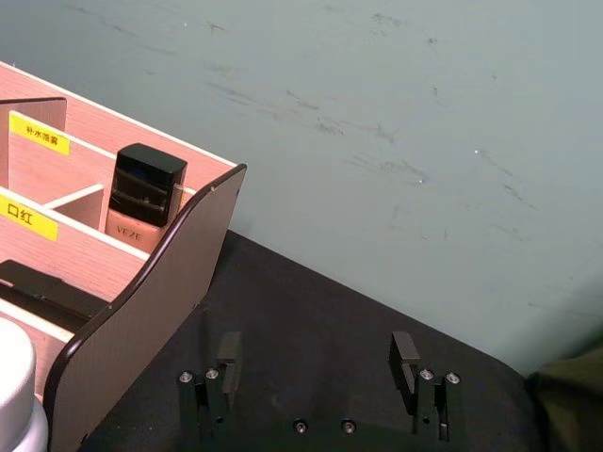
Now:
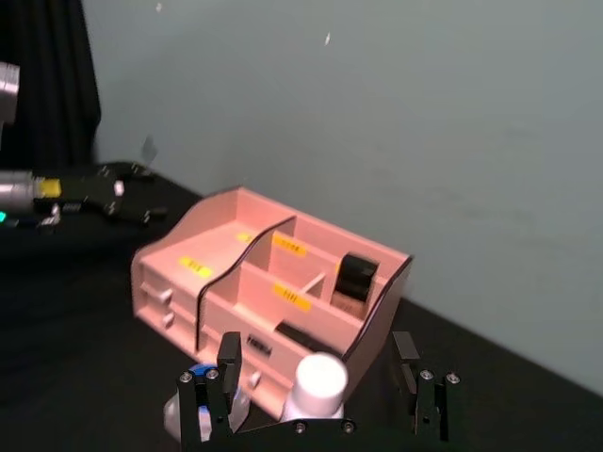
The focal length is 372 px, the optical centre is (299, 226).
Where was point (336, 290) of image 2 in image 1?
[113, 204]
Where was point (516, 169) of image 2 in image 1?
[378, 69]
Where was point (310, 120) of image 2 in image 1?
out of view
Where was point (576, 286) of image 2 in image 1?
[426, 215]
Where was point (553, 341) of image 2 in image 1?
[398, 277]
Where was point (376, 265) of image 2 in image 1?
[179, 165]
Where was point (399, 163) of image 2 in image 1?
[235, 51]
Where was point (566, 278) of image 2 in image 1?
[418, 205]
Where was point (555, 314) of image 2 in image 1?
[403, 247]
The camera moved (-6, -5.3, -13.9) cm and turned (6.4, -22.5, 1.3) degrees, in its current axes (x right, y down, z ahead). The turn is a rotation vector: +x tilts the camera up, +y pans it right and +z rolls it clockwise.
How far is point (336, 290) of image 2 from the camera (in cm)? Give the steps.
Same point in image 1: (113, 204)
Lens distortion: small
Without the rotation = (113, 204) rotated by (-6.4, 22.5, -1.3) degrees = (273, 248)
Shift in x = 273 - 336 = -63 px
Pixels from centre = 273 - 299 = -26 px
Depth = (focal length · move right - pixels from centre · move ahead) / shift = (372 · (-6) - (-26) · (-13.9)) / (-63) = (-2232 - 361.4) / (-63) = -2593.4 / (-63) = 41.2 cm
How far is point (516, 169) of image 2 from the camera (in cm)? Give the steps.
Same point in image 1: (378, 69)
Lens distortion: small
Without the rotation = (378, 69) rotated by (-6.4, 22.5, -1.3) degrees = (542, 90)
Shift in y = 90 - 169 = -79 px
Pixels from centre = 90 - 226 = -136 px
Depth = (focal length · move down - pixels from centre · move ahead) / shift = (372 · (-5.3) - (-136) · (-13.9)) / (-79) = (-1971.6 - 1890.4) / (-79) = -3862 / (-79) = 48.9 cm
